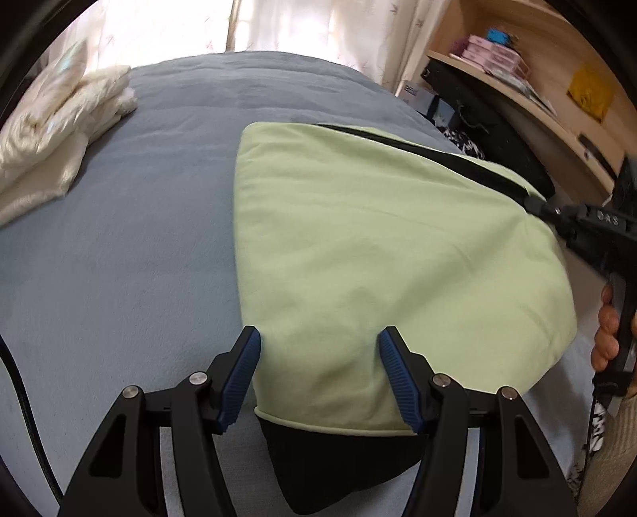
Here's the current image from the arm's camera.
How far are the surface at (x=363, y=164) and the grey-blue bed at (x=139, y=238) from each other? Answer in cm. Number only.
21.2

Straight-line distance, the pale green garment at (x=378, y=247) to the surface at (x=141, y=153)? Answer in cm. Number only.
31.3

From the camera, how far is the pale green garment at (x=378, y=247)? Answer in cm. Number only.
15.8

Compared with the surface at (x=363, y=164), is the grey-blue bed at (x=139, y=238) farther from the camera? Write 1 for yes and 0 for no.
0

